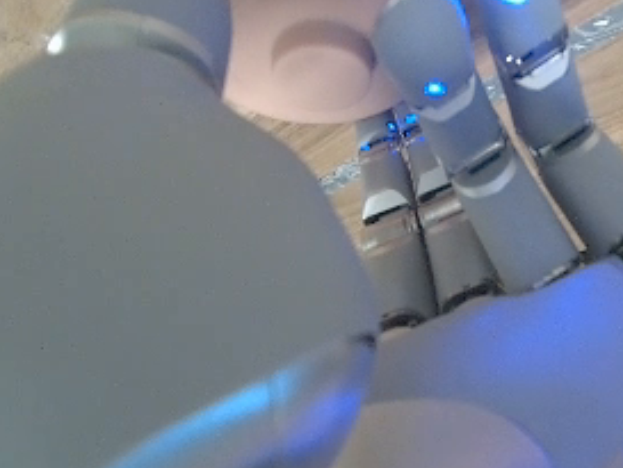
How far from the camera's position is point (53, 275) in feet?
0.176

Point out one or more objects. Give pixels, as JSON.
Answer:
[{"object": "pink ring", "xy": [309, 30]}]

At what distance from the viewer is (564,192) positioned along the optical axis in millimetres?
102

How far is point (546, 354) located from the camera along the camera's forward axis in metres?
0.063

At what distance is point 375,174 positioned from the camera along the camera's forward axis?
5.91 inches

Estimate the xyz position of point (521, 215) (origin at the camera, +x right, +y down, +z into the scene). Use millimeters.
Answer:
(44, -3, 101)

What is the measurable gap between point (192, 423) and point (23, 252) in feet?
0.067

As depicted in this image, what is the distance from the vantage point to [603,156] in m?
0.097

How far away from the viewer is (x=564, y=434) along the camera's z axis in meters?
0.056

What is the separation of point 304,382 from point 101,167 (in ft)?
0.092

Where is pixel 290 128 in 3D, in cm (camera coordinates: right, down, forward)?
(-0.9, -5.2, 28.2)

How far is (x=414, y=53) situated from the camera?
9.8cm

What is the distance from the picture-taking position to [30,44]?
242 mm

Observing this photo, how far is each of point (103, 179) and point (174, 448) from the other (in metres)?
0.025

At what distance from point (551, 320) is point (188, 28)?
0.229ft
